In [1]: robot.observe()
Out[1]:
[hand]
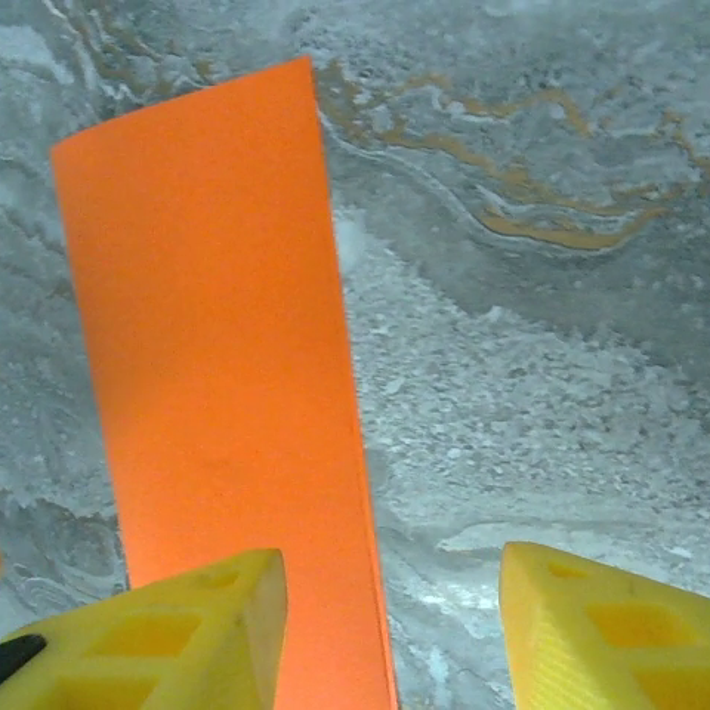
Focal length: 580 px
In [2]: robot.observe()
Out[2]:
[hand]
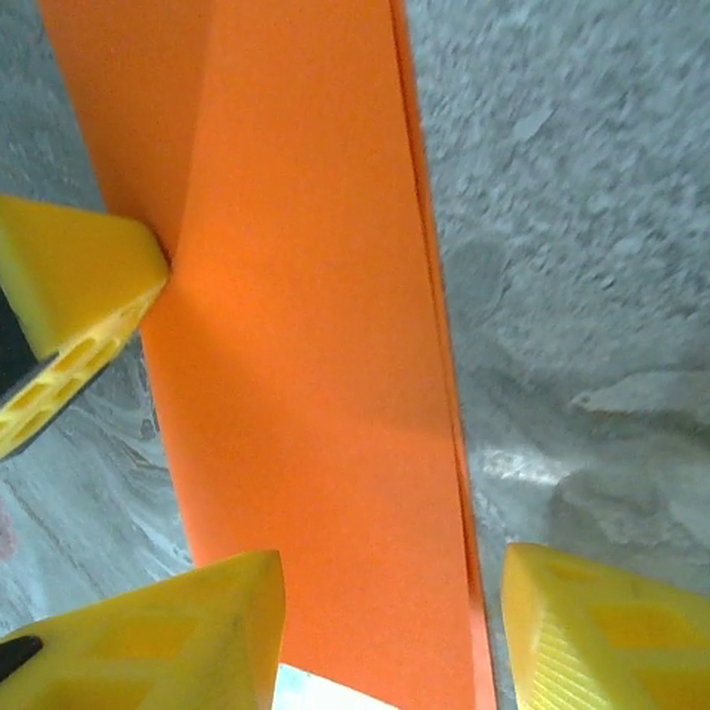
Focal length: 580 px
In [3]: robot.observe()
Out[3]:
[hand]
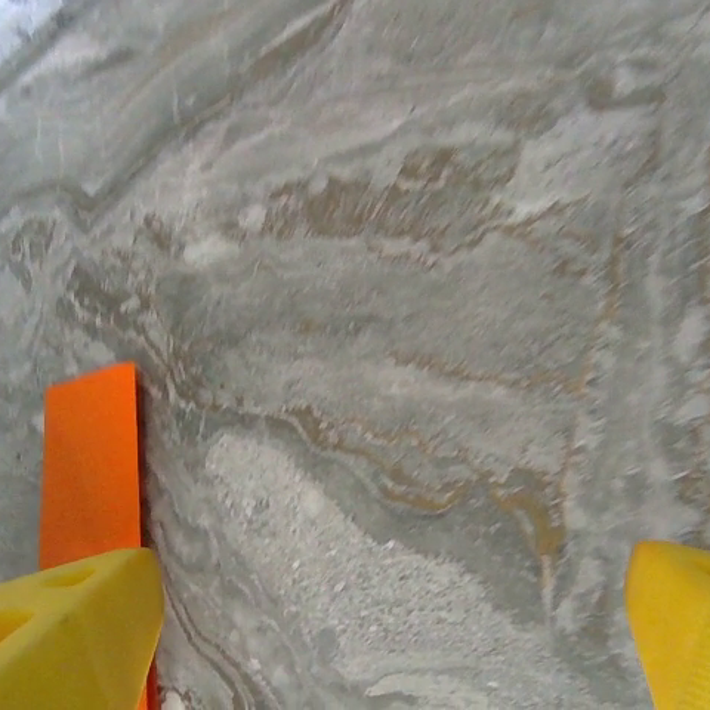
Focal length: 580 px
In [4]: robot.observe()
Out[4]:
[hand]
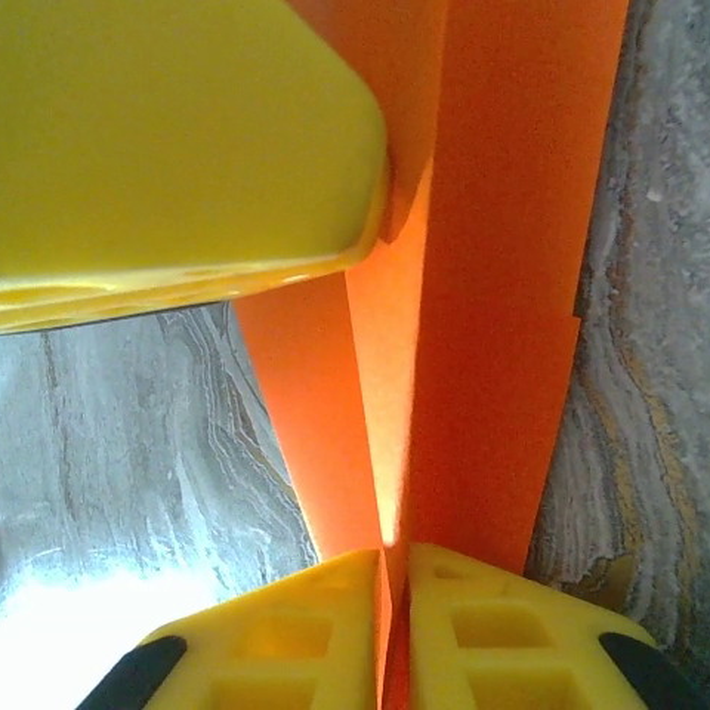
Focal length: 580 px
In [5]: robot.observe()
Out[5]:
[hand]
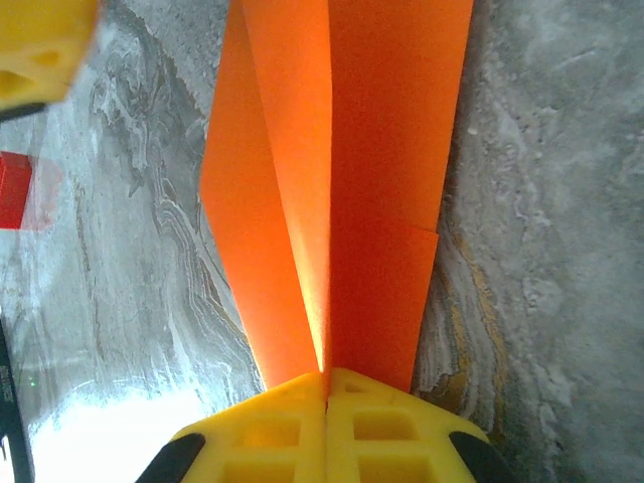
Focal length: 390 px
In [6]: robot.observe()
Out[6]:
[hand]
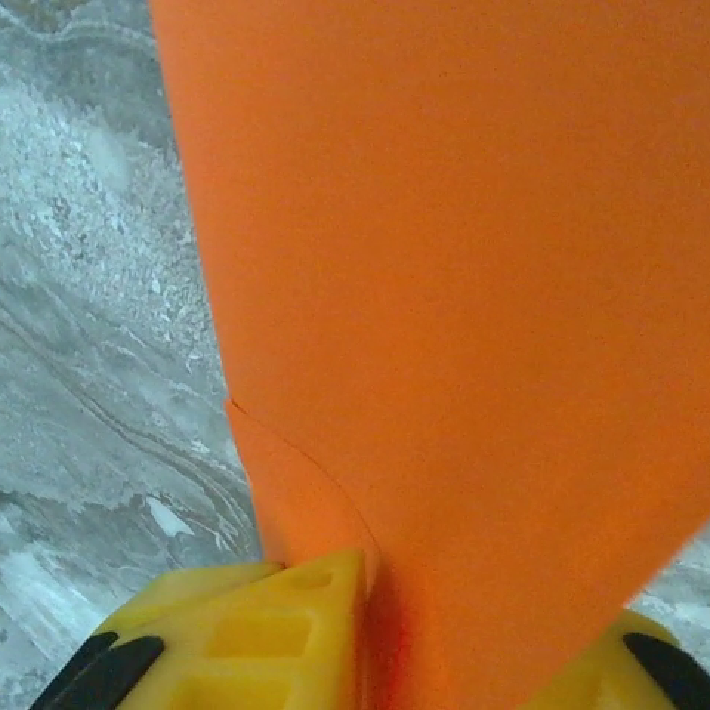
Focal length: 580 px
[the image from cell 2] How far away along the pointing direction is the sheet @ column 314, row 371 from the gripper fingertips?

1.4 in

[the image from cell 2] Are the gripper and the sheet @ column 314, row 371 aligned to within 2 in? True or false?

true

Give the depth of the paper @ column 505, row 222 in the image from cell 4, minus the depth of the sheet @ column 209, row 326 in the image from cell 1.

-3.1 in

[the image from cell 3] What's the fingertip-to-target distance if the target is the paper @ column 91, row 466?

10.5 in

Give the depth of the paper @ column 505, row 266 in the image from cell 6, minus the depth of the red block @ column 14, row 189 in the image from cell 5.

-10.7 in

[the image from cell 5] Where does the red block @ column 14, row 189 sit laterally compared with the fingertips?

10.8 in to the left

